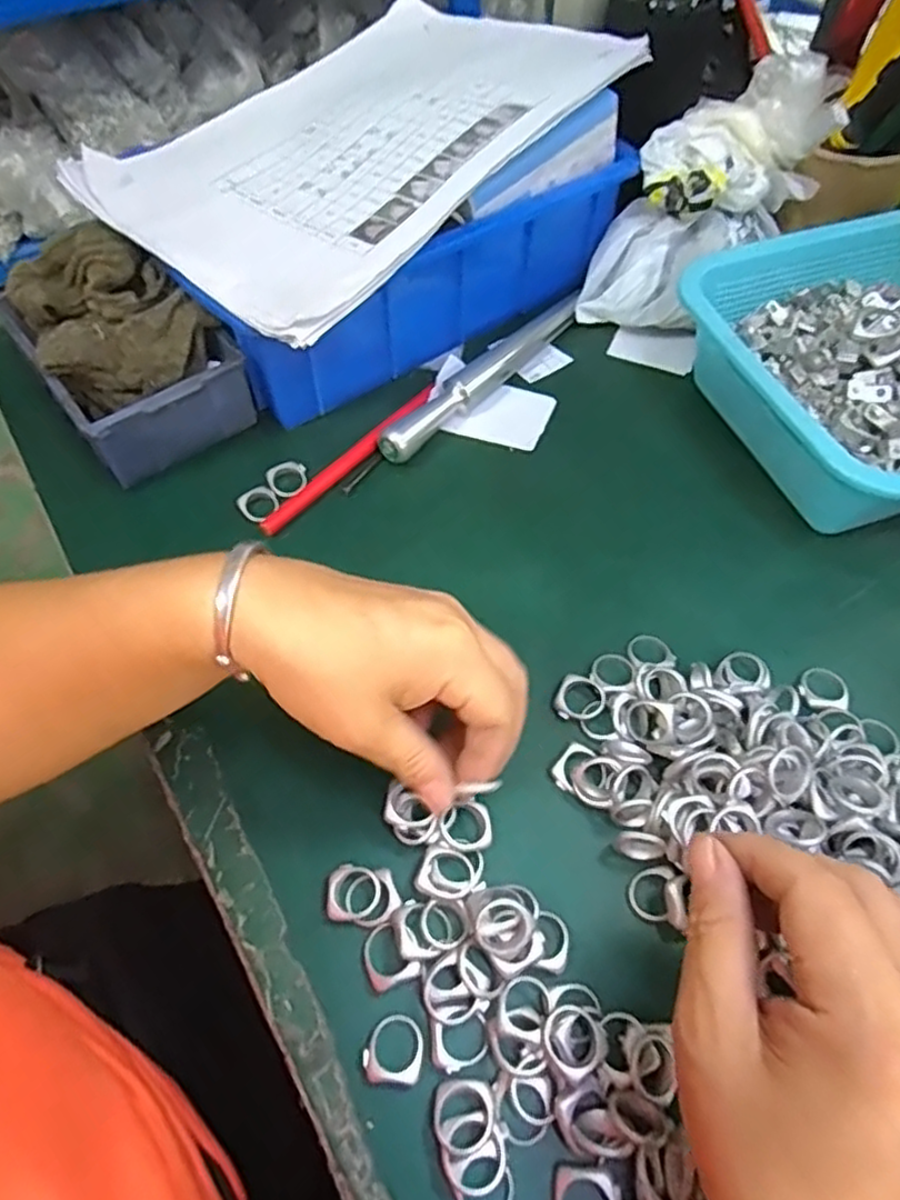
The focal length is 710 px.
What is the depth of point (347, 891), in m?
0.282
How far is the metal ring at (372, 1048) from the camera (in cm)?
25.7
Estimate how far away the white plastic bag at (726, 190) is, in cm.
45.8
